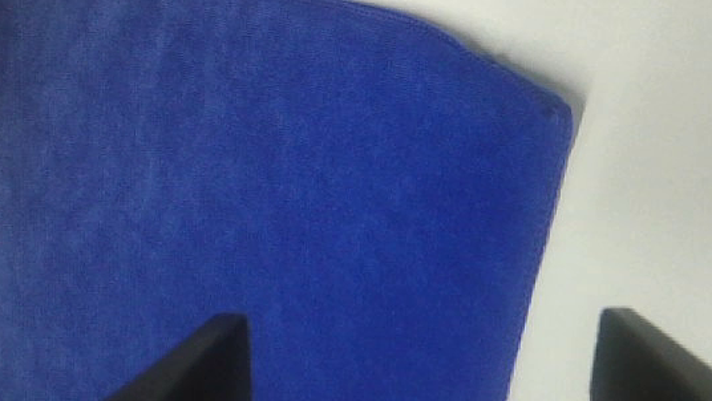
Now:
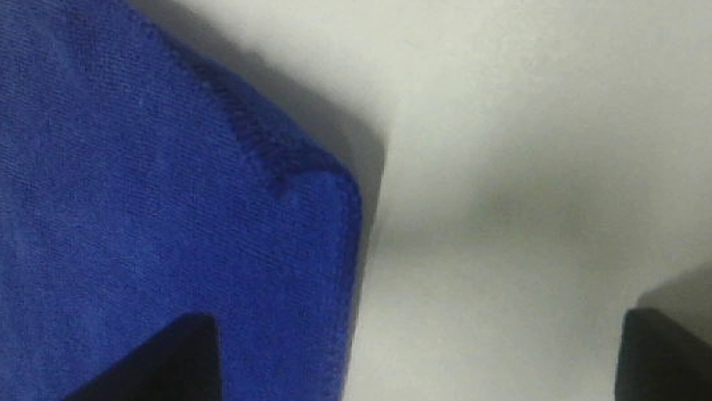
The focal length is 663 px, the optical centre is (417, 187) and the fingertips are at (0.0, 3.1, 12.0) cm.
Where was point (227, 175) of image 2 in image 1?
[477, 126]
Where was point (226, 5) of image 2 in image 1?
[488, 27]
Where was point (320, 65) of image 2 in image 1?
[548, 57]
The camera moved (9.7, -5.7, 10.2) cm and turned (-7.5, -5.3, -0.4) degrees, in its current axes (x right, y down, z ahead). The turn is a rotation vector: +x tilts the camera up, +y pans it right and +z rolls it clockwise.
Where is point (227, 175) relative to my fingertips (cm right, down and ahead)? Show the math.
In image 1: (477, 126)
Lens distortion: small
With the camera's turn undone = (477, 126) rotated by (7.5, 5.3, 0.4) degrees = (542, 36)
Disparity in x = 542 − 227 = 315 px
Pixels from centre = 542 − 417 = 125 px
Depth = (focal length × move right − pixels from centre × move ahead) ÷ disparity = (663 × 9.7 − 125 × 10.2) ÷ 315 = (6431.1 − 1275) ÷ 315 = 5156.1 ÷ 315 = 16.4 cm
Right of the camera = (x − centre x) × depth ÷ focal length = (227 − 417) × 16.4 ÷ 663 = -4.7 cm
Down from the camera = (y − centre y) × depth ÷ focal length = (175 − 187) × 16.4 ÷ 663 = -0.3 cm
From the fingertips = (right, down, depth) − fingertips = (-4.7, -0.3, 16.4) − (0.0, 3.1, 12.0) = (-4.7, -3.4, 4.4) cm
Between the fingers? no
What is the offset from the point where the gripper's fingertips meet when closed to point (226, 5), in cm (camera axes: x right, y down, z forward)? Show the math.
In image 1: (488, 27)
Lens distortion: small
With the camera's turn undone = (488, 27) rotated by (7.5, 5.3, 0.4) degrees = (557, -71)
Disparity in x = 557 − 226 = 331 px
Pixels from centre = 557 − 417 = 140 px
Depth = (focal length × move right − pixels from centre × move ahead) ÷ disparity = (663 × 9.7 − 140 × 10.2) ÷ 331 = (6431.1 − 1428) ÷ 331 = 5003.1 ÷ 331 = 15.1 cm
Right of the camera = (x − centre x) × depth ÷ focal length = (226 − 417) × 15.1 ÷ 663 = -4.4 cm
Down from the camera = (y − centre y) × depth ÷ focal length = (5 − 187) × 15.1 ÷ 663 = -4.1 cm
From the fingertips = (right, down, depth) − fingertips = (-4.4, -4.1, 15.1) − (0.0, 3.1, 12.0) = (-4.4, -7.2, 3.1) cm
Between the fingers? no
